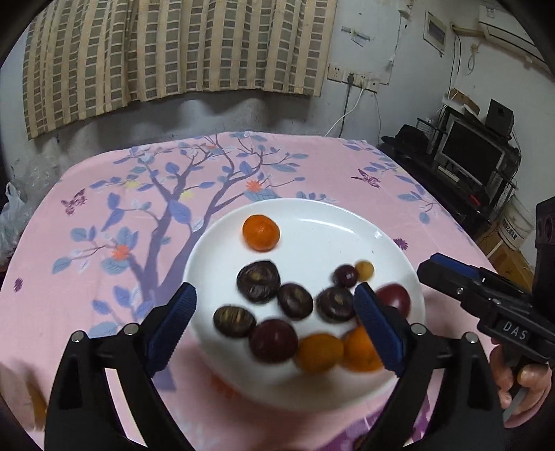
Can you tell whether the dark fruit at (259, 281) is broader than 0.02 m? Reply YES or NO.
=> YES
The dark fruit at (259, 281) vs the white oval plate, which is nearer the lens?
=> It's the dark fruit.
